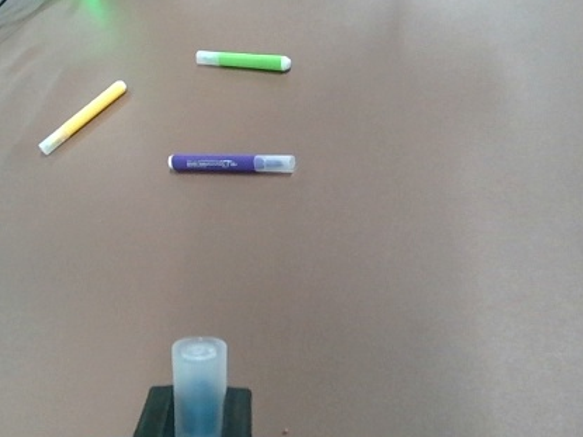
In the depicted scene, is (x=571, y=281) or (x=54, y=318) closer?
(x=571, y=281)

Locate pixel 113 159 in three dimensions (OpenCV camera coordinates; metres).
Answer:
(-0.194, -0.064, 0.577)

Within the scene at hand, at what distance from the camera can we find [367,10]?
2.085 ft

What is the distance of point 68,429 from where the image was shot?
0.372 metres

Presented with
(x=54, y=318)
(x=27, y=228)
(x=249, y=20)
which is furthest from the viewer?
(x=249, y=20)

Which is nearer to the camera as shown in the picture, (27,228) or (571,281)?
(571,281)

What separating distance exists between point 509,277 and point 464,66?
0.237 metres

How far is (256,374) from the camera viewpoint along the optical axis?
0.366 metres

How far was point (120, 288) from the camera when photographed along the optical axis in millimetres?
450

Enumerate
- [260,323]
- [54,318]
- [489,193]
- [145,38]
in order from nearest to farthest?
1. [260,323]
2. [489,193]
3. [54,318]
4. [145,38]

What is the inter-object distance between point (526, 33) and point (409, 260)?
0.918 feet

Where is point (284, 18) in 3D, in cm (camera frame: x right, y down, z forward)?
(-1.0, -24.7, 67.7)

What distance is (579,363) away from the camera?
0.322m

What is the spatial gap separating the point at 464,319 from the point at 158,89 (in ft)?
1.493

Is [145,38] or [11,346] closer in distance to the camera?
[11,346]

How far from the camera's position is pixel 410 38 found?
576 mm

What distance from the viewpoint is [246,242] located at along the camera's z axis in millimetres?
447

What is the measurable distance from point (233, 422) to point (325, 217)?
31.5 centimetres

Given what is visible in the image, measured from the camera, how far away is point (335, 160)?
0.484 meters

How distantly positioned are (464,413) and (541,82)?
0.302 metres

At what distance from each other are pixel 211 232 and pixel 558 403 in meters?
0.280

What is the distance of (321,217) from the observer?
0.445 m

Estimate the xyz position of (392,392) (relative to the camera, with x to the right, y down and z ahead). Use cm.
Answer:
(6.1, 10.6, 33.6)
